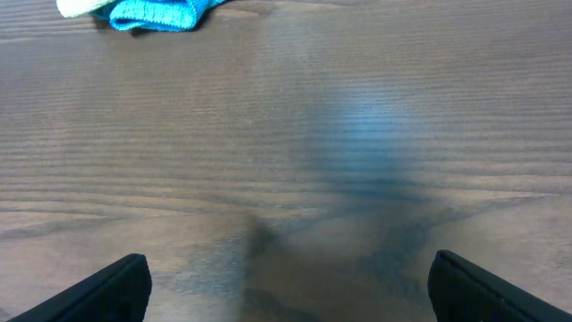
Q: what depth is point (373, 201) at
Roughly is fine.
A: Approx. 18 cm.
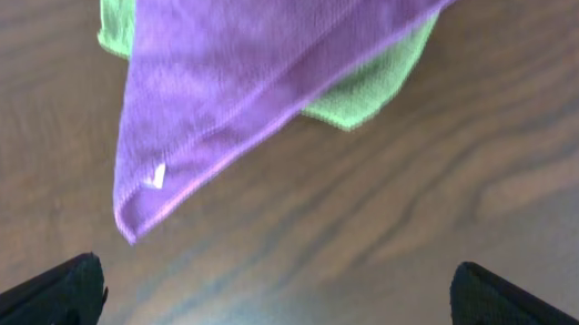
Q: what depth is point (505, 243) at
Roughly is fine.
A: Approx. 21 cm.
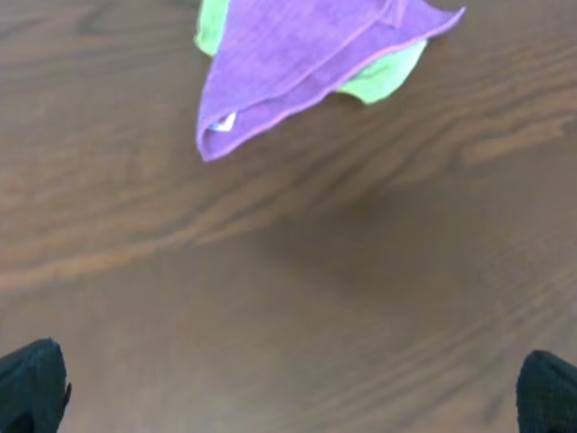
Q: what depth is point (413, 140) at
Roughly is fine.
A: Approx. 39 cm.
